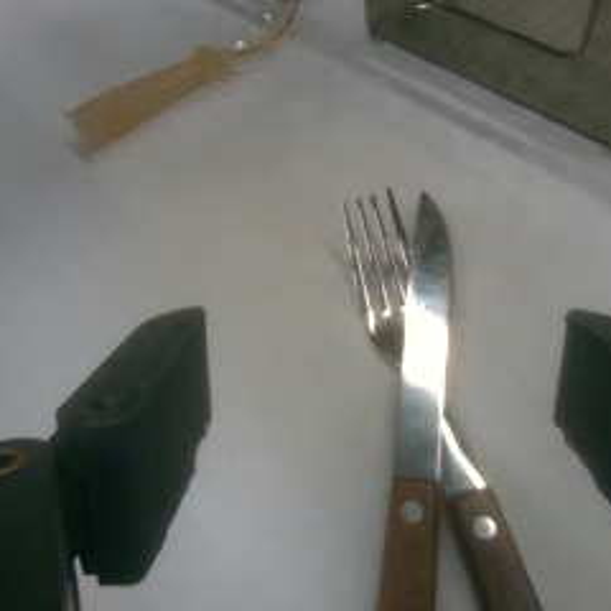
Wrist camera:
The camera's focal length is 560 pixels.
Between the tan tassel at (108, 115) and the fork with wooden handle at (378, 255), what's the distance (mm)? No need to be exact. 145 millimeters
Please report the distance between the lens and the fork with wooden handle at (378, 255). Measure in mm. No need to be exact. 206 millimeters
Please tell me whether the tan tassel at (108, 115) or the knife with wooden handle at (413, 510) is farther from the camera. the tan tassel
